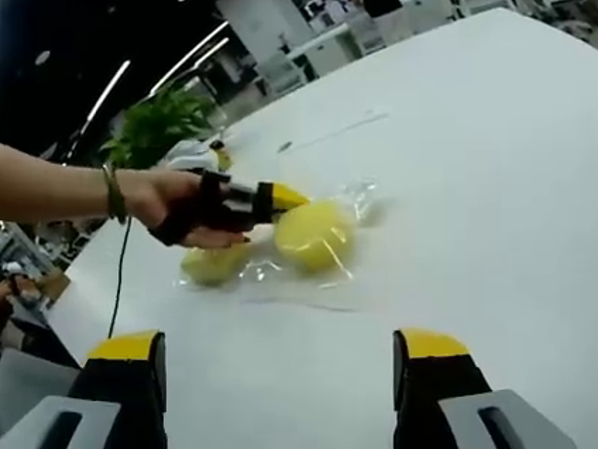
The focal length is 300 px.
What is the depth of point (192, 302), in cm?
40.0
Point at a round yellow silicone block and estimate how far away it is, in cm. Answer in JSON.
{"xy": [315, 233], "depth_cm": 29.3}
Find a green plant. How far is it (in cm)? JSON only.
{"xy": [168, 117], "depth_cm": 86.9}
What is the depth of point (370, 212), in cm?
32.5
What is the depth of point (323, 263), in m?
0.297
